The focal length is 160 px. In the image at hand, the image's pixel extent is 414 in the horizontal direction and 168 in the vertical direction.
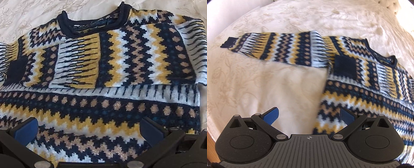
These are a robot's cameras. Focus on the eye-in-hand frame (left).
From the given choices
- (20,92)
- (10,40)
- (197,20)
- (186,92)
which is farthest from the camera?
(10,40)

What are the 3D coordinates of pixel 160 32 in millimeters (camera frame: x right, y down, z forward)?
(99, -87, 247)

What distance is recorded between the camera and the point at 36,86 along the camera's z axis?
26.8cm

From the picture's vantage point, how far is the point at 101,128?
19.8cm

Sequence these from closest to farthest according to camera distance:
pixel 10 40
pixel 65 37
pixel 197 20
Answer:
pixel 197 20
pixel 65 37
pixel 10 40

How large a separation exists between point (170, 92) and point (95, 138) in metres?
0.115

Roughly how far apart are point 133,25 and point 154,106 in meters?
0.167

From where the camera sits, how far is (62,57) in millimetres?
287

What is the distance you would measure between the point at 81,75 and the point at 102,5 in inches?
8.06

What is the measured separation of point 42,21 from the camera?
0.395 metres

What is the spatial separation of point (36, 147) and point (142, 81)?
0.590 ft

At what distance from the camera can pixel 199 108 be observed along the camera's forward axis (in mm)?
171

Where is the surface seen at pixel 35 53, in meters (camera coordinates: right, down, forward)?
(-0.148, -0.068, 0.313)

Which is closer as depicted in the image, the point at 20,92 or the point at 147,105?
the point at 147,105

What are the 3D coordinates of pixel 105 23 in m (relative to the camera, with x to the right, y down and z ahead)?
(0.006, -0.125, 0.308)

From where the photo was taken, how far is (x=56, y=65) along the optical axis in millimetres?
281

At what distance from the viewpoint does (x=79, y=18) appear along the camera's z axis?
35.8 centimetres

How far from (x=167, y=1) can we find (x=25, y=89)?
34.8 cm

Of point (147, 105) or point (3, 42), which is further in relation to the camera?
point (3, 42)

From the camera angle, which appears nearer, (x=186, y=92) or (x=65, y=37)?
(x=186, y=92)

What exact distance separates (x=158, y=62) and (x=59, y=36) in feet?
0.697

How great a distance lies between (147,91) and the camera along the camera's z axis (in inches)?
8.08

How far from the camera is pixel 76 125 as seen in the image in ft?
0.681
